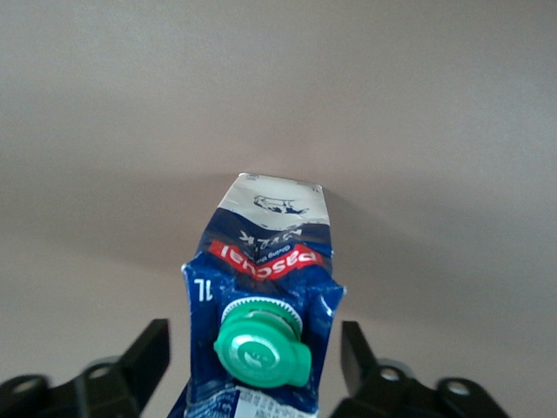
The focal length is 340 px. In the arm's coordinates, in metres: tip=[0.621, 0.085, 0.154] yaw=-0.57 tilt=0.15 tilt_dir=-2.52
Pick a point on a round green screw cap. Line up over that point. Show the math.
Round green screw cap: at (259, 348)
Spot straight below the gripper: (258, 333)
Offset right in the image ≈ 0.007 m
Offset up in the image ≈ 0.025 m (as if seen from straight overhead; perspective puts the point's pixel below the landing spot)
Image right, in the arm's axes = (cos(yaw), sin(yaw)) = (cos(-0.57), sin(-0.57)) = (0.842, -0.540)
Image up, in the arm's axes = (-sin(yaw), cos(yaw)) = (0.540, 0.842)
Move = offset right * image right + offset up * image up = 0.007 * (0.842, -0.540) + 0.025 * (0.540, 0.842) = (0.019, 0.017) m
New position = tip + move = (0.621, 0.085) + (0.019, 0.017) = (0.640, 0.102) m
Length of the move = sqrt(0.019^2 + 0.017^2) = 0.025 m
Already lined up (within 0.02 m)? 0.025 >= 0.02, so no
